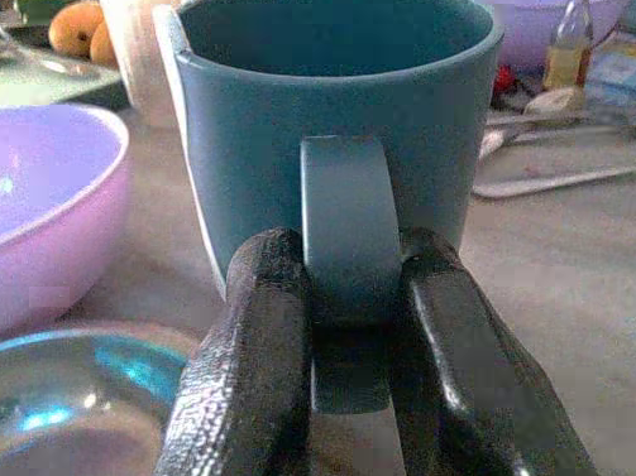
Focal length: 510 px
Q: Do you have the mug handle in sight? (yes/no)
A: Yes
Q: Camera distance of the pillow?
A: Not found
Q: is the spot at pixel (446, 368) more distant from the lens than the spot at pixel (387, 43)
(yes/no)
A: No
